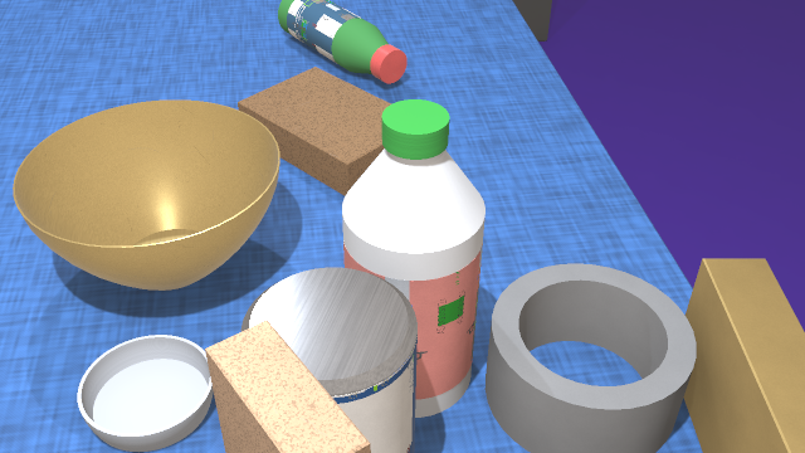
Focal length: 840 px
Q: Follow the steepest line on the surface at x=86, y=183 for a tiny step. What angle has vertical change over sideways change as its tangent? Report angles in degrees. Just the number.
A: 57
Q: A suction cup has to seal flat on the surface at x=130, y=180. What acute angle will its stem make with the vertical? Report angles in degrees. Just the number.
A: 53
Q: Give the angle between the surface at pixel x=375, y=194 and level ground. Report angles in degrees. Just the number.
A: 57
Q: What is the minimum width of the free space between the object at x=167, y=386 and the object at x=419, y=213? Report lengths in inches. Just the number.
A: 2.9
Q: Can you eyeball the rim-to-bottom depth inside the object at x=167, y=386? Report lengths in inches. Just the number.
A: 0.6
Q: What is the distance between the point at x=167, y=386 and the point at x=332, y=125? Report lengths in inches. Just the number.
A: 9.5
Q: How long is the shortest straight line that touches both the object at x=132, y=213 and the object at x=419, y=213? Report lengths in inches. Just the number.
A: 2.7
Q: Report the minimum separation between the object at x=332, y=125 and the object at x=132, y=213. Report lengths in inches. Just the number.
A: 2.4
